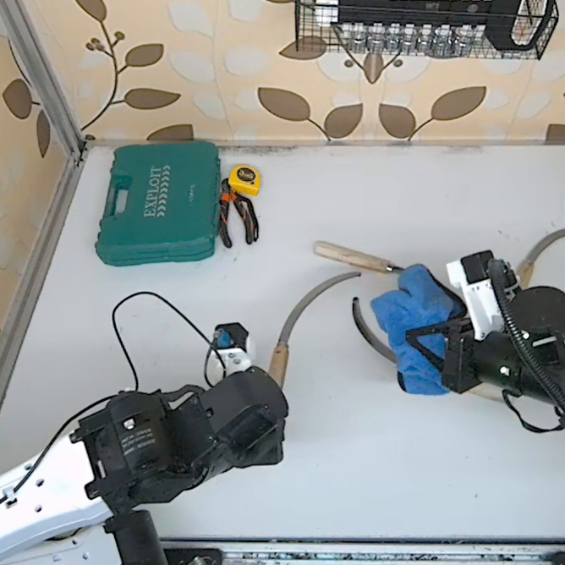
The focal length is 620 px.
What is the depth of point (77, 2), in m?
1.037
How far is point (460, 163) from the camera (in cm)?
121.8
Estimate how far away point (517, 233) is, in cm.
109.3
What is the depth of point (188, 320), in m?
0.653
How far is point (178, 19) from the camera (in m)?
1.057
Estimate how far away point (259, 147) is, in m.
1.233
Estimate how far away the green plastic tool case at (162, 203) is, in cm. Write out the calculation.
True span ≈ 21.2 cm
Edge pixels: (103, 203), (220, 203)
Span in the image = 220 - 103 = 117 px
Distance = focal length × true span / span in the image = 620 × 21.2 / 117 = 112.3 cm
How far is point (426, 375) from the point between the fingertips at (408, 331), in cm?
5.5
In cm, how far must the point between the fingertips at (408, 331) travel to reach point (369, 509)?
29.6
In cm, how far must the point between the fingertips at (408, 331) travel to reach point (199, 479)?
31.5
